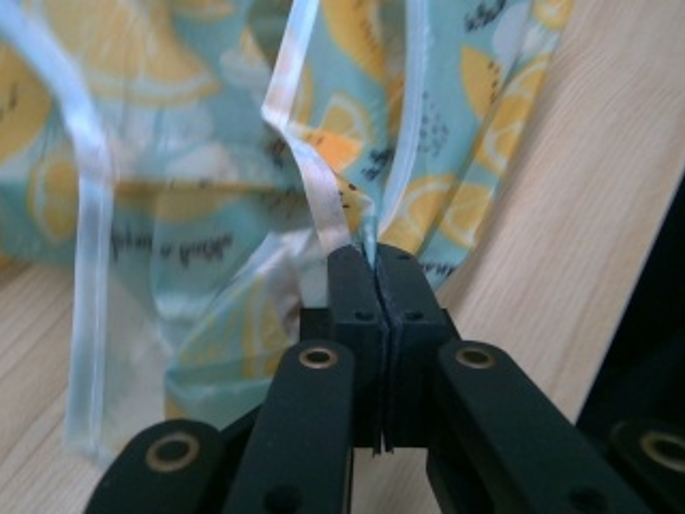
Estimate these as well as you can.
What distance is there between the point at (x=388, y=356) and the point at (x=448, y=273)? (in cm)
about 5.8 cm
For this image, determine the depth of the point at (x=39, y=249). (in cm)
about 12.6 cm
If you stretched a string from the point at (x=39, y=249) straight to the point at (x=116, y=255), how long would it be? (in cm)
about 2.9 cm
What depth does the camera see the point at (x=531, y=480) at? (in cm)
about 4.9 cm
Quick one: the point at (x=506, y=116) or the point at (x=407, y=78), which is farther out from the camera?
the point at (x=506, y=116)
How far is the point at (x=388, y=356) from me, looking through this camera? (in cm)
about 8.3 cm
